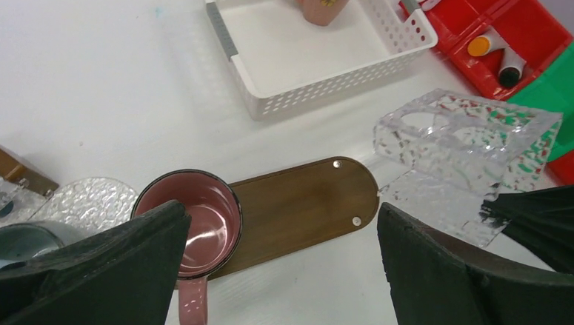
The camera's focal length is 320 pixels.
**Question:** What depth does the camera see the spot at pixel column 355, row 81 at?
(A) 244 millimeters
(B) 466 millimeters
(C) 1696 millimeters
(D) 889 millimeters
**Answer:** B

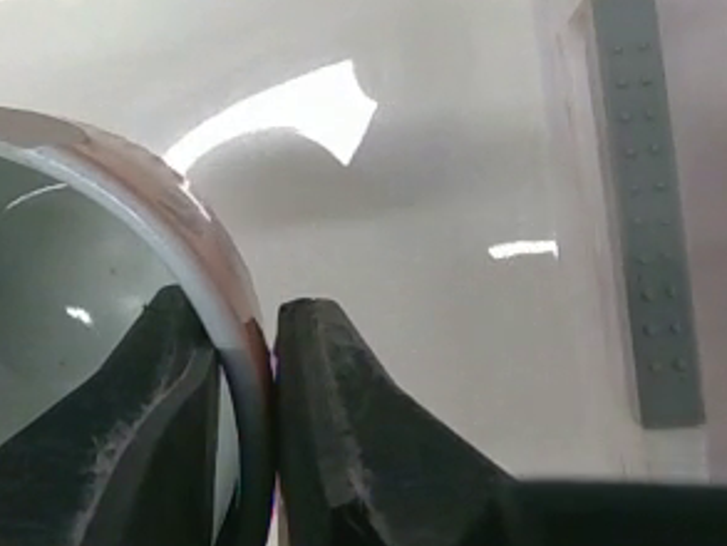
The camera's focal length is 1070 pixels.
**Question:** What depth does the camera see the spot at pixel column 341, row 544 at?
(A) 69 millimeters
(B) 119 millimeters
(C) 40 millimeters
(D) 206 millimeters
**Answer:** A

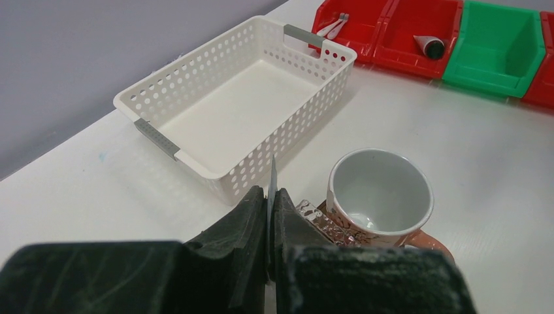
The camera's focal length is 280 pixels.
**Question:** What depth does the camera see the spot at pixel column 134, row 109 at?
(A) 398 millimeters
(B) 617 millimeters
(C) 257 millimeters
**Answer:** A

